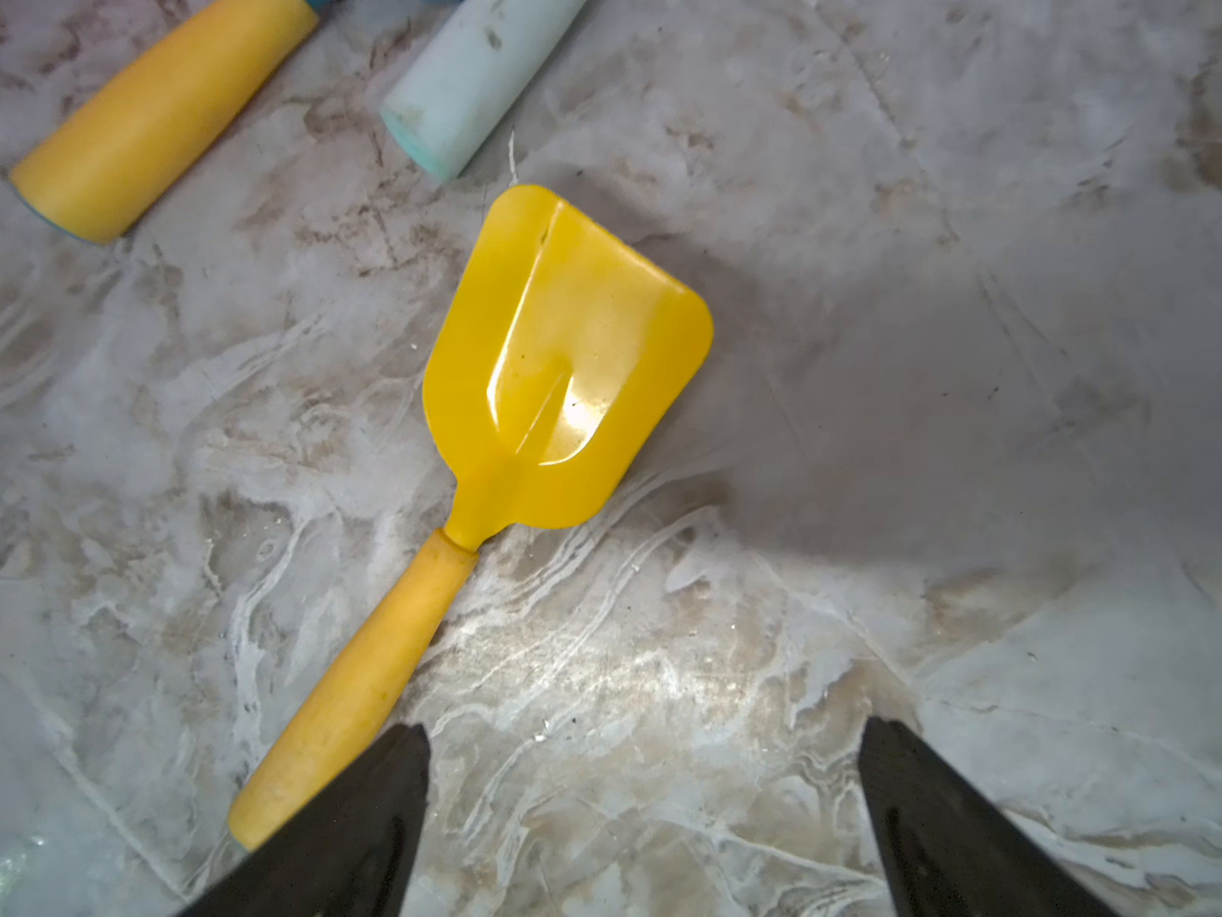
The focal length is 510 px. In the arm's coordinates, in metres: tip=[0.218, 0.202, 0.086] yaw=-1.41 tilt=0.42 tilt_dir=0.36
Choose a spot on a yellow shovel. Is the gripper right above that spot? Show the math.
Yellow shovel: pixel (570, 349)
Spot straight below the gripper: (672, 604)
Gap right in the picture ≈ -0.031 m
Gap up in the picture ≈ 0.078 m
Picture right, in the arm's axes = (cos(yaw), sin(yaw)) = (cos(-1.41), sin(-1.41)) = (0.160, -0.987)
Picture up, in the arm's axes = (-sin(yaw), cos(yaw)) = (0.987, 0.160)
Move = gap right × picture right + gap up × picture up = -0.031 × (0.160, -0.987) + 0.078 × (0.987, 0.160) = (0.072, 0.043) m
Goal = tip + move = (0.218, 0.202) + (0.072, 0.043) = (0.290, 0.245) m
Length of the move = √(0.072² + 0.043²) = 0.084 m
Lined up (within 0.02 m)? 0.084 ≥ 0.02, so no
